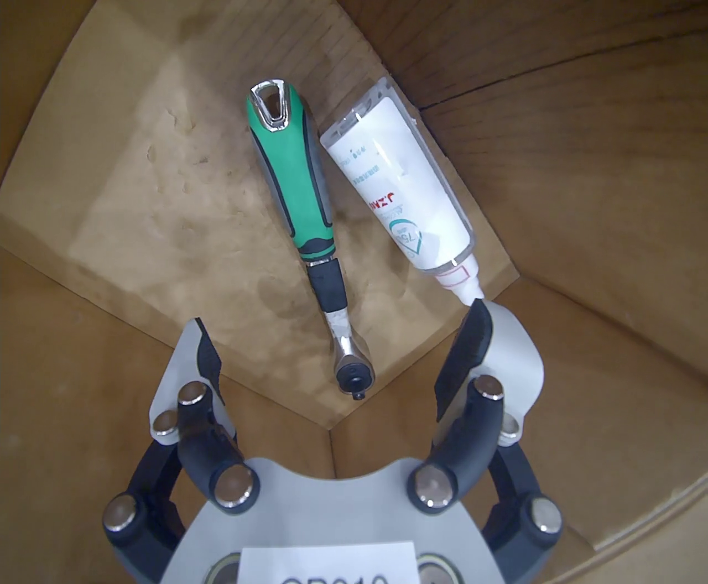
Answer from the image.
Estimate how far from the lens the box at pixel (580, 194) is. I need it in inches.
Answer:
3.8
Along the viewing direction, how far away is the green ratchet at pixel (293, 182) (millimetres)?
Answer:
131
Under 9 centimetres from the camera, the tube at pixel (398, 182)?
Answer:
No
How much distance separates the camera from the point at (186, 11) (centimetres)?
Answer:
10.9
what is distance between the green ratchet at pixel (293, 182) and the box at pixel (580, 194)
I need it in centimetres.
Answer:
12.2
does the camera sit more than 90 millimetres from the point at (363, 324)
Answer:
Yes
